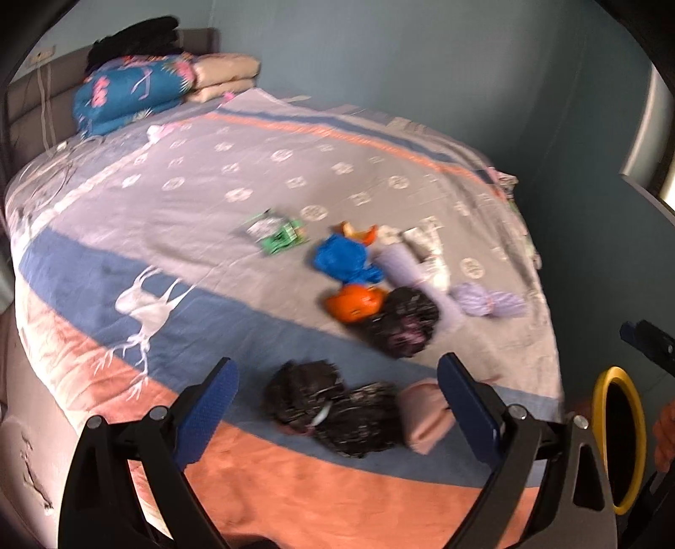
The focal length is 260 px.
In the depth comparison of pixel 225,156 and pixel 355,151, the closer one is pixel 225,156.
In the depth comparison of pixel 370,315 and pixel 541,224, the closer one is pixel 370,315.
In the depth comparison of pixel 436,274 and pixel 266,456, the closer one is pixel 266,456.
